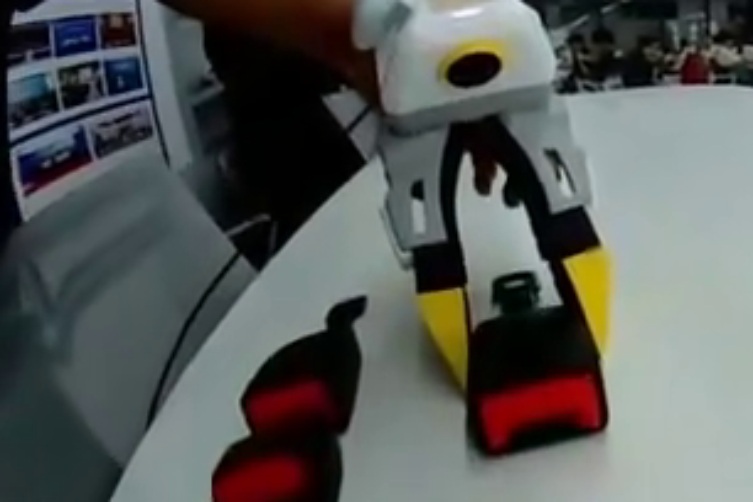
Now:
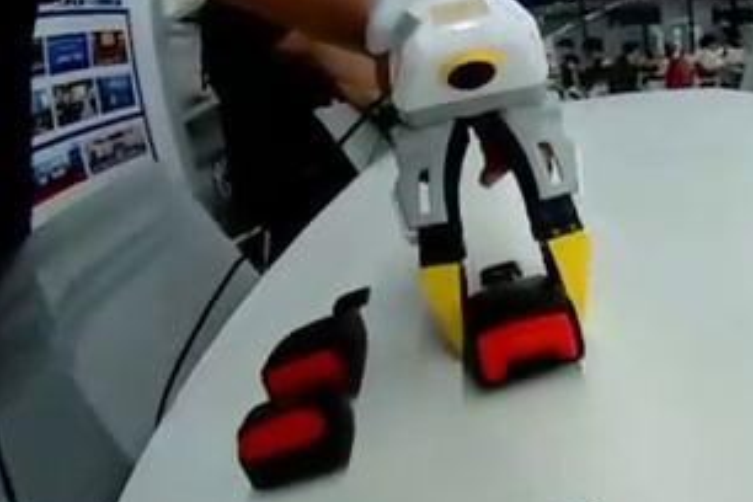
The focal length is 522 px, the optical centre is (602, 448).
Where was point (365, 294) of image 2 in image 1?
[361, 303]
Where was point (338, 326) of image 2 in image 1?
[330, 340]
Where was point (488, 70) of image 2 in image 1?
[492, 63]
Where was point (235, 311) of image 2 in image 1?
[224, 316]
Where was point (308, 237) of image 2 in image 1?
[301, 241]
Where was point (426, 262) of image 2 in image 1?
[423, 286]
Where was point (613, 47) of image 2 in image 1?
[628, 41]
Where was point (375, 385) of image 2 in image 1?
[366, 414]
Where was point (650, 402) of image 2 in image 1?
[671, 454]
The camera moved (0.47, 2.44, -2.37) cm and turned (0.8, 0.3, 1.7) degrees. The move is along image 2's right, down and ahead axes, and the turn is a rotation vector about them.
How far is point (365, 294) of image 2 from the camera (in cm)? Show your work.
In image 1: (361, 303)
Lens distortion: too large to triangulate
Depth by eye ≈ 36.0 cm
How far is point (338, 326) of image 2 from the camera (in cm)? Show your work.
In image 1: (330, 340)
Lens distortion: too large to triangulate
Depth by eye ≈ 25.2 cm
